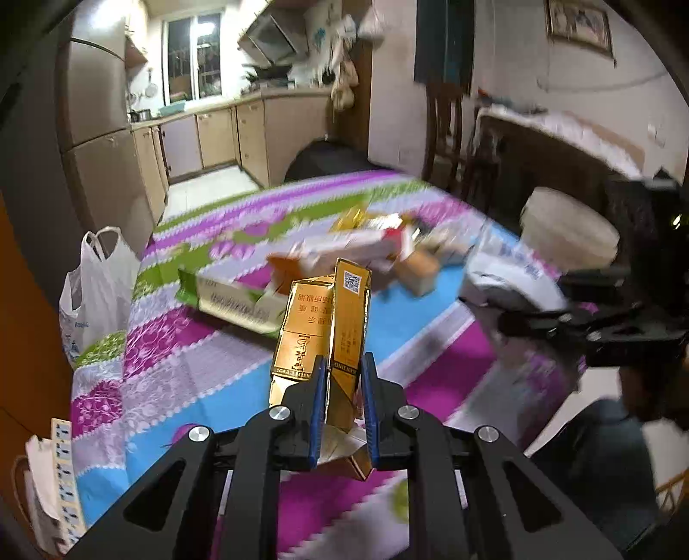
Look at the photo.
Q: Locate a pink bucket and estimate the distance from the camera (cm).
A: Not in the image
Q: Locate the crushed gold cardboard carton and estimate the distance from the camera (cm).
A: x=327, y=327, 13.1 centimetres
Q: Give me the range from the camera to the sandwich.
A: Not in frame
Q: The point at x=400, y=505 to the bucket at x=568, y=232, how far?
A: 51.0 centimetres
